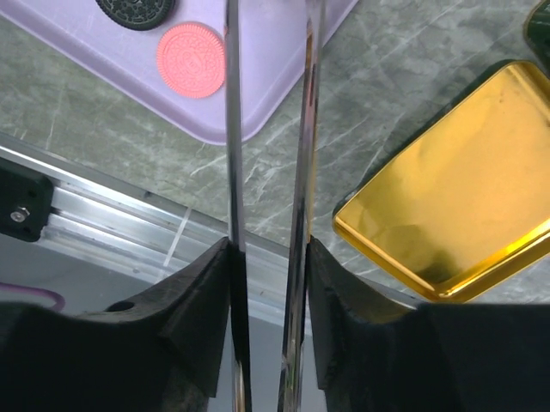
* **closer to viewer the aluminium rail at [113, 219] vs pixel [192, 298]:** pixel [192, 298]
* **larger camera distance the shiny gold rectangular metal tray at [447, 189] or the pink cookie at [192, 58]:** the shiny gold rectangular metal tray
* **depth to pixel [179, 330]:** 2.8 inches
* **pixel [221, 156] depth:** 10.1 inches
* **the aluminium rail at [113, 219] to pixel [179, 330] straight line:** 9.8 inches
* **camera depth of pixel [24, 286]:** 13.0 inches
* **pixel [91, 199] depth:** 10.9 inches
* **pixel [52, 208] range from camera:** 11.1 inches
